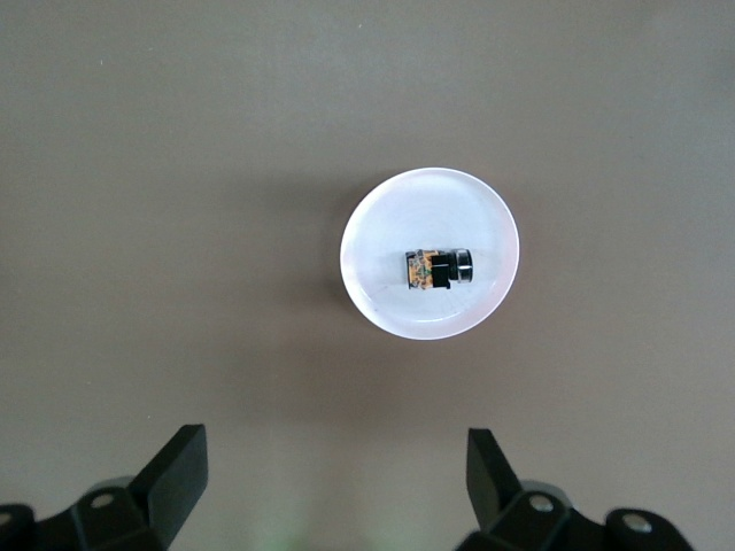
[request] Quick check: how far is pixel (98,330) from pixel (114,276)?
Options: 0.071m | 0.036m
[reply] 0.071m
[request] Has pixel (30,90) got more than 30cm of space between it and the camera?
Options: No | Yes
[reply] Yes
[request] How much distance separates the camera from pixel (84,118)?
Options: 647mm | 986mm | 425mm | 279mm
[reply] 425mm
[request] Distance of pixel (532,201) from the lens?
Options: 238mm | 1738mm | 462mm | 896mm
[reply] 462mm
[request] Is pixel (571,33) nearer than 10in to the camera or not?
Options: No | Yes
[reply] No
